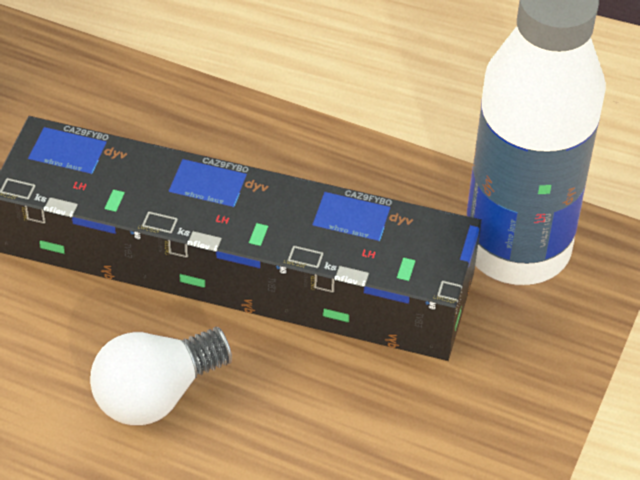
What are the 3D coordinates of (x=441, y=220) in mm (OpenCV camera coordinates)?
(51, -8, 783)

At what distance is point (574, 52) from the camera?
2.355ft

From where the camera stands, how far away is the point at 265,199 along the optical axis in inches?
31.03

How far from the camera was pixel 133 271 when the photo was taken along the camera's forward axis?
799 millimetres

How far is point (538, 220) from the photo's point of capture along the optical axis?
0.778 metres

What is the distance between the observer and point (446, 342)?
0.776 metres

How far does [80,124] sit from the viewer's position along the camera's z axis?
86.5 centimetres

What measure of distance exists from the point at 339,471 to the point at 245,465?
0.125ft

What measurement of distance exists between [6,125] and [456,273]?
0.234m

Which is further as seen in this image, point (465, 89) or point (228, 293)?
point (465, 89)

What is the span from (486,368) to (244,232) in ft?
0.384

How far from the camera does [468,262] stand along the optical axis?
0.770 meters

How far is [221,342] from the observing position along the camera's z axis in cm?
76.0

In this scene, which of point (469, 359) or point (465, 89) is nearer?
point (469, 359)

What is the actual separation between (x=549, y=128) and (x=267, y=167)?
0.541 feet

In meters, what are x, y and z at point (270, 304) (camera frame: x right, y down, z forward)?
(-0.021, 0.027, 0.790)

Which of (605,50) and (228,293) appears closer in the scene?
(228,293)
